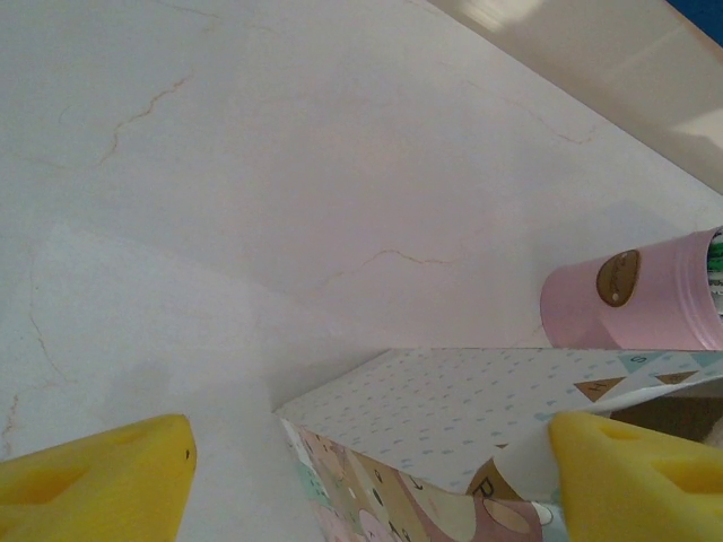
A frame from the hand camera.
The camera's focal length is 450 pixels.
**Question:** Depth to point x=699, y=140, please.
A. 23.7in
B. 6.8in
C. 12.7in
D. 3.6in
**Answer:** A. 23.7in

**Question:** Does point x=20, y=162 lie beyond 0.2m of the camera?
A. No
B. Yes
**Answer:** B. Yes

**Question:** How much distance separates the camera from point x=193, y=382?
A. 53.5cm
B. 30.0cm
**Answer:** B. 30.0cm

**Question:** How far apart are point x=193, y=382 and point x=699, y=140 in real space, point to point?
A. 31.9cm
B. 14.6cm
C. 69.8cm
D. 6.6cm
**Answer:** C. 69.8cm

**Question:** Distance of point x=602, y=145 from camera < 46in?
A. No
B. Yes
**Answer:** B. Yes

